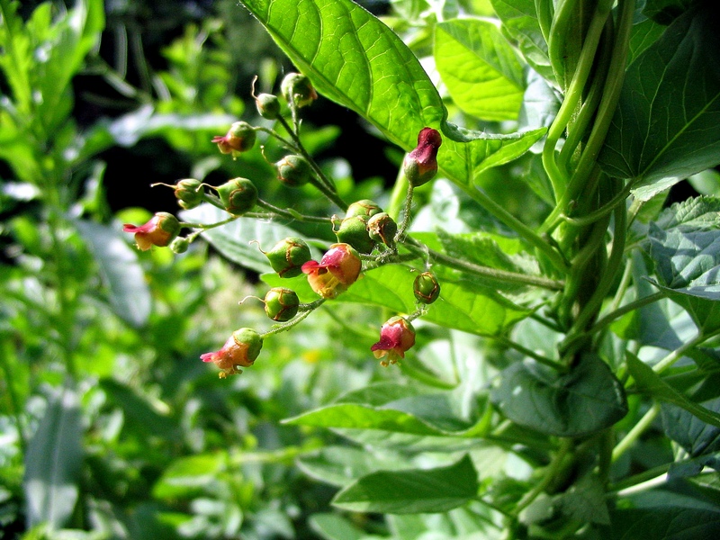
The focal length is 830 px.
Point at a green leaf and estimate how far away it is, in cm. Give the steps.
Location: (411, 490)
Edge pixels: (332, 500), (476, 482)
Apparent size = √((476 − 332)² + (500 − 482)²) = 145 px
Physical size ≈ 3.1 cm
Distance = focal length × physical size ÷ apparent size = 830 × 3.1 ÷ 145 = 17.7 cm
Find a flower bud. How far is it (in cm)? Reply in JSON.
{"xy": [236, 352], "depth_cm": 14.3}
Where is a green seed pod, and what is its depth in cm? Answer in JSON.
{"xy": [289, 256], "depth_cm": 13.7}
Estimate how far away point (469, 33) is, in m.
0.17
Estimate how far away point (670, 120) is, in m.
0.13
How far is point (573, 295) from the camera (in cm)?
15.5
